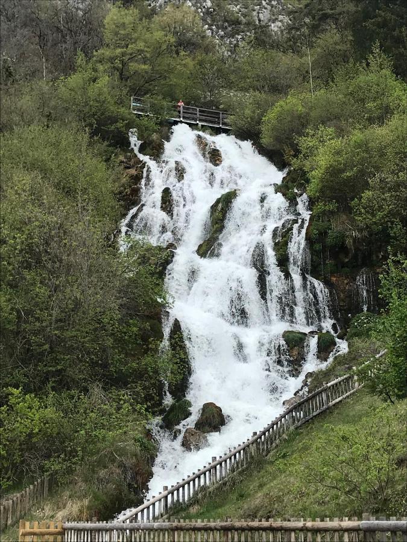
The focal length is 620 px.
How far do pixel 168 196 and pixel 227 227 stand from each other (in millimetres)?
4479

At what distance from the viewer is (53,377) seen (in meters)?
18.8

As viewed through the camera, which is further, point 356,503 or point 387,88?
point 387,88

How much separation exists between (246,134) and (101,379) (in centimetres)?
2772

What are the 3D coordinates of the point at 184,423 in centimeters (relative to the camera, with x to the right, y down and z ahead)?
(-62, 503, 2042)

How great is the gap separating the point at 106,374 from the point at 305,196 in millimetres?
17321

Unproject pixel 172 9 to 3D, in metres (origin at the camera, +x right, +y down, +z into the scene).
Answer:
(-2.76, -23.43, 55.38)

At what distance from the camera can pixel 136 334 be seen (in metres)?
23.0

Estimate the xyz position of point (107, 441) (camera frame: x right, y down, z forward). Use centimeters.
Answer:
(-257, 456, 1648)

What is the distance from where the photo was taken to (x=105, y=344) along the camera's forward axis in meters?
20.1

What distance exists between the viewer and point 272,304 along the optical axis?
26812 millimetres

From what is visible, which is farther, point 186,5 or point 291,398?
point 186,5

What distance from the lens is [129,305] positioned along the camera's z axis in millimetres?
22703

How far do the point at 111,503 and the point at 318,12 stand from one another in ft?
170

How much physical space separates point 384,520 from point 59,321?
13825mm

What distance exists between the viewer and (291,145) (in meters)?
39.4

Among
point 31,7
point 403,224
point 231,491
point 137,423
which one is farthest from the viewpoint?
point 31,7

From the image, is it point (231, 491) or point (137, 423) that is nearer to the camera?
point (231, 491)

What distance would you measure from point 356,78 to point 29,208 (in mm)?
25931

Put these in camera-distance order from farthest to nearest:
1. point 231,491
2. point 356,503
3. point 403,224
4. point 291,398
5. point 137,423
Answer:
point 403,224, point 291,398, point 137,423, point 231,491, point 356,503

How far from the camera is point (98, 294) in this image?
19953 millimetres

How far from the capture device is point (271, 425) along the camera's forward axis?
16.4 m

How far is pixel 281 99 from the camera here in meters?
43.5
